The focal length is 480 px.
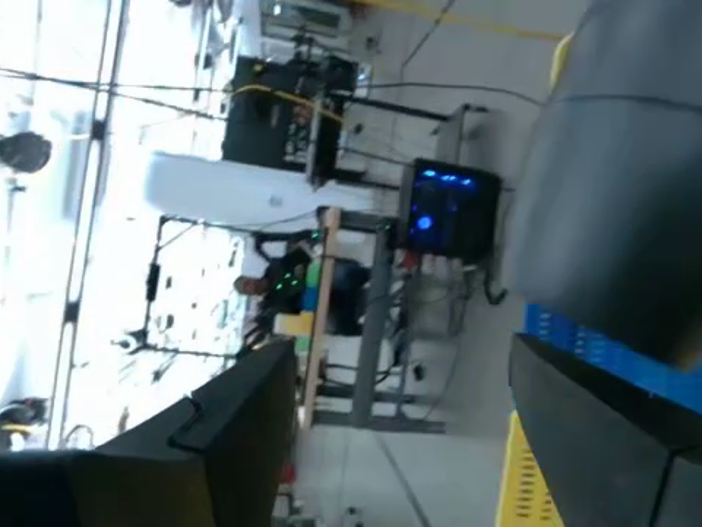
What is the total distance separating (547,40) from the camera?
7.222 feet

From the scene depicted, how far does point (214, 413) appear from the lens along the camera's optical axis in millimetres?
69

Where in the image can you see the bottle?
[676,174]

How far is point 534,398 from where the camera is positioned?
9.2cm

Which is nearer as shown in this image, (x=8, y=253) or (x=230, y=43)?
(x=8, y=253)

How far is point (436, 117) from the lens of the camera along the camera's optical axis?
10.516ft

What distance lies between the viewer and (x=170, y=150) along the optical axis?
4.434 m

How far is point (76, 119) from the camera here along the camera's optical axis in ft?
13.495

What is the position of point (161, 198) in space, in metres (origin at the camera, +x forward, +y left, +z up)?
(4.183, 1.667, 0.572)

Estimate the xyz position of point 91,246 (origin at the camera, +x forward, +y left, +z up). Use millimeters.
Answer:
(3952, 2164, 140)

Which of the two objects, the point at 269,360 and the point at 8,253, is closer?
the point at 269,360

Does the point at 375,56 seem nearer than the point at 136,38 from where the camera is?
No

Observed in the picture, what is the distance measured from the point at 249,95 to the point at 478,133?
1.374 m

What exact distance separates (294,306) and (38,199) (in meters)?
2.678

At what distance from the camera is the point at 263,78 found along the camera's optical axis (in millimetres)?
2634

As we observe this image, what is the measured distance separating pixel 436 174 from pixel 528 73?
0.667 meters

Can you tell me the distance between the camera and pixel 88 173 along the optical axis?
13.016 feet

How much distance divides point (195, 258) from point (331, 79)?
186.1 cm
